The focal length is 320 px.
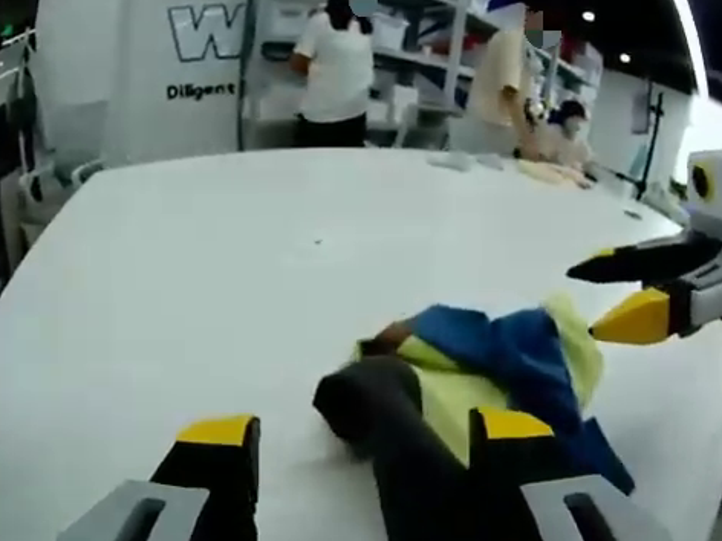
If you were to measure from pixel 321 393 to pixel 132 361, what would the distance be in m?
0.190

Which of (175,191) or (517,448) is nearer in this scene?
(517,448)

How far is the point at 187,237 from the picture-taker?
0.409 metres

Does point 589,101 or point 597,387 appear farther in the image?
point 589,101

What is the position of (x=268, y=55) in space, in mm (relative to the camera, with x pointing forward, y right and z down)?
(2021, -713, -1640)

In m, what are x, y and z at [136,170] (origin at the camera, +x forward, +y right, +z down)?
(0.680, -0.593, -0.262)

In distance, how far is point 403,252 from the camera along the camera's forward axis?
0.440 m

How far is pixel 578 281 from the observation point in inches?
16.92

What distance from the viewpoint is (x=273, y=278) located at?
0.352 meters

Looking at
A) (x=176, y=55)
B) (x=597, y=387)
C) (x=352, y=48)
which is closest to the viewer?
(x=597, y=387)

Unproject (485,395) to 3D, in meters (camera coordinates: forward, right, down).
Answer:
(0.223, 0.095, 0.095)

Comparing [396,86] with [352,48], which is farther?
[396,86]

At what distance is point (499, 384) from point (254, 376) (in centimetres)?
19.2

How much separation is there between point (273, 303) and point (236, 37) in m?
2.489

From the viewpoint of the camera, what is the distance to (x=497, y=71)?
4.018 ft

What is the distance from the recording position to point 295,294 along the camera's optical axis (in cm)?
33.4

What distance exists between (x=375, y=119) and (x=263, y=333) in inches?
90.07

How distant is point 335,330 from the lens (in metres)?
0.295

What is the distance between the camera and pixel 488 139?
4.390 ft

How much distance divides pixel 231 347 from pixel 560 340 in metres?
0.303

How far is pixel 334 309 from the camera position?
0.321 meters

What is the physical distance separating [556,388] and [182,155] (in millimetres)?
2626

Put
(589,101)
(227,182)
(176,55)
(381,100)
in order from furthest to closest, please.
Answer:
1. (589,101)
2. (381,100)
3. (176,55)
4. (227,182)
